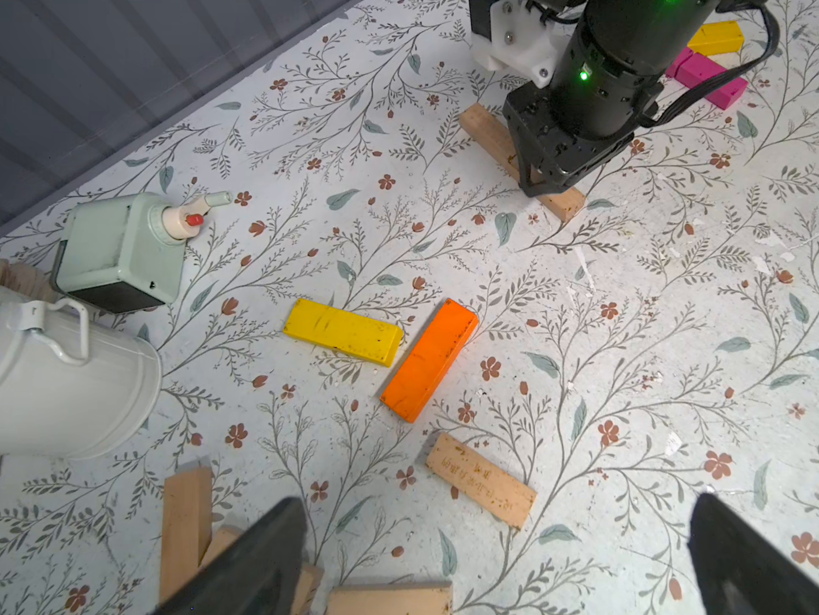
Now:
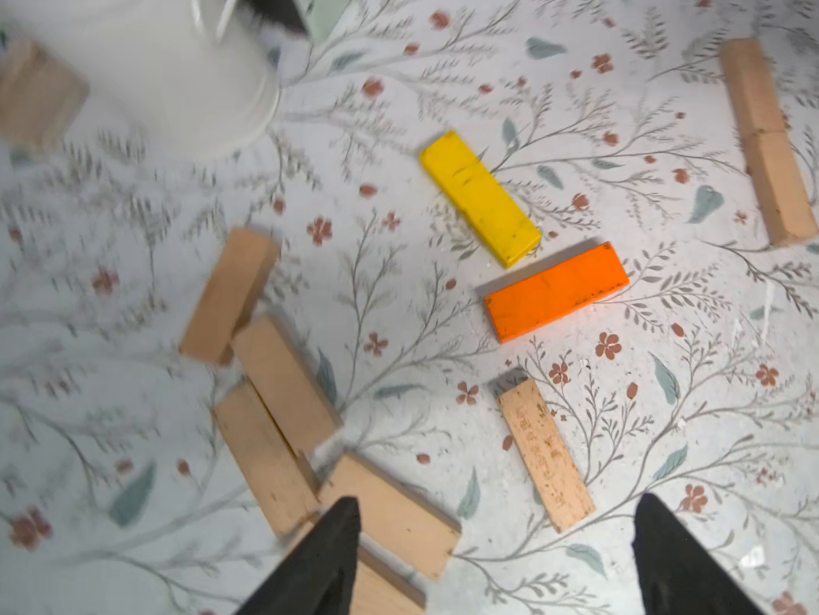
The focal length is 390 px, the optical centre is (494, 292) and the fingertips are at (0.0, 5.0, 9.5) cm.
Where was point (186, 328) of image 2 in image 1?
[159, 584]
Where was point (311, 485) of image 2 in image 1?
out of view
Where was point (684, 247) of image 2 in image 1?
[506, 264]
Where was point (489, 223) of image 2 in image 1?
[356, 343]
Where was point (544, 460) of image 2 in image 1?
[481, 484]
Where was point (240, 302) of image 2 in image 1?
[196, 533]
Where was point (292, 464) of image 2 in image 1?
out of view
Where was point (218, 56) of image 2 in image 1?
[92, 366]
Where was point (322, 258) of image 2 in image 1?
[248, 455]
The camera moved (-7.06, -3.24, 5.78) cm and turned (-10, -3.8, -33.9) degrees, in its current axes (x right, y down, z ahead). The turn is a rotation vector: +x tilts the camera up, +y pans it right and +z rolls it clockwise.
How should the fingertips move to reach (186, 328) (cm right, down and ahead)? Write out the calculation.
Same point in image 1: (159, 584)
Lens distortion: small, but non-square pixels can throw off triangulation
Estimated depth ≈ 21.9 cm
Right of the camera = (x - centre x) × depth / focal length = (186 - 494) × 21.9 / 390 = -17.3 cm
Down from the camera = (y - centre y) × depth / focal length = (328 - 292) × 21.9 / 390 = 2.0 cm
From the fingertips = (right, down, depth) - fingertips = (-17.3, 2.0, 21.9) - (0.0, 5.0, 9.5) = (-17.3, -3.0, 12.4) cm
Between the fingers? no
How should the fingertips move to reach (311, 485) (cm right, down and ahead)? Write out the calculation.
Same point in image 1: out of view, so can't triangulate
Estimated depth ≈ 20.9 cm
Right of the camera ≈ -9.8 cm
Down from the camera ≈ 9.7 cm
From the fingertips = (right, down, depth) - fingertips = (-9.8, 9.7, 20.9) - (0.0, 5.0, 9.5) = (-9.8, 4.7, 11.4) cm
Between the fingers? no
